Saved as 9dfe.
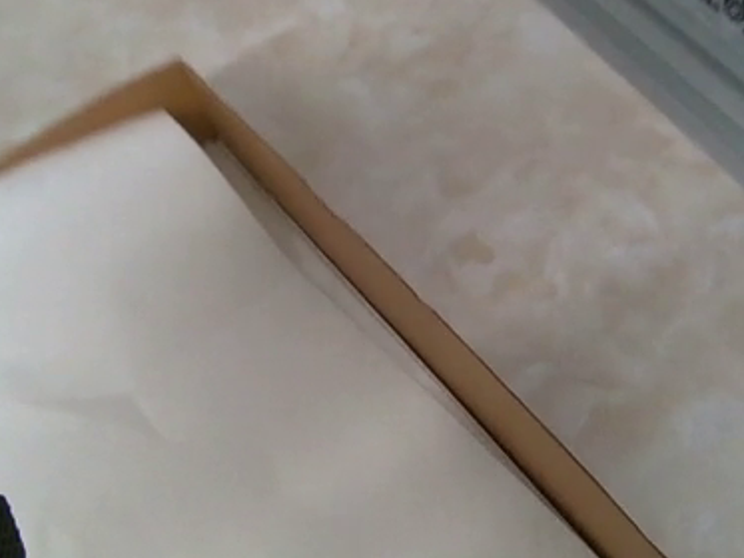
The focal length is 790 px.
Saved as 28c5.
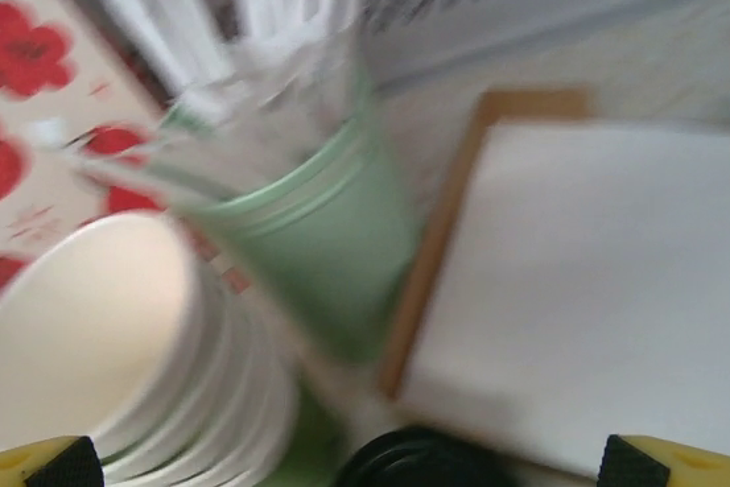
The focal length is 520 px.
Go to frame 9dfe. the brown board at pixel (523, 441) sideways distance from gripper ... right 3 cm
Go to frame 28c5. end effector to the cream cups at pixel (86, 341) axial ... 11 cm
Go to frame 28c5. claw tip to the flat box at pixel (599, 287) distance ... 22 cm
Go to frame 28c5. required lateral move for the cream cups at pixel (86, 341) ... left
